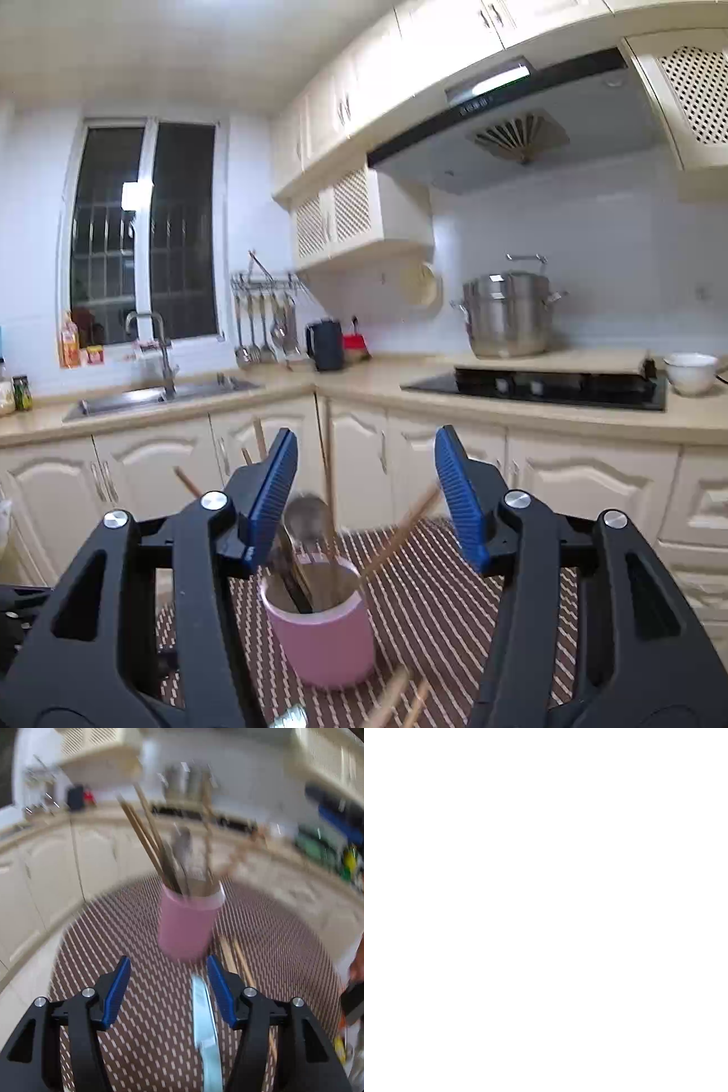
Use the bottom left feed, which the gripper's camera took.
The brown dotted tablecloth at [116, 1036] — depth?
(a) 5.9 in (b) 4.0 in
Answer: a
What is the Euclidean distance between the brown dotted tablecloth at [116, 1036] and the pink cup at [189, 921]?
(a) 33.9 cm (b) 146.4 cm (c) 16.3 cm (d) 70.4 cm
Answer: c
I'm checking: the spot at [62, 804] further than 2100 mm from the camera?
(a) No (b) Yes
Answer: a
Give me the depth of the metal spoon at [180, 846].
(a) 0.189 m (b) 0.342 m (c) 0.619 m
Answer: a
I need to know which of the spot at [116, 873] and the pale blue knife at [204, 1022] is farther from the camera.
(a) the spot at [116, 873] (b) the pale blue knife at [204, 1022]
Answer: a
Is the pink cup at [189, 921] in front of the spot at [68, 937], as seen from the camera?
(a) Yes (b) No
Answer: a
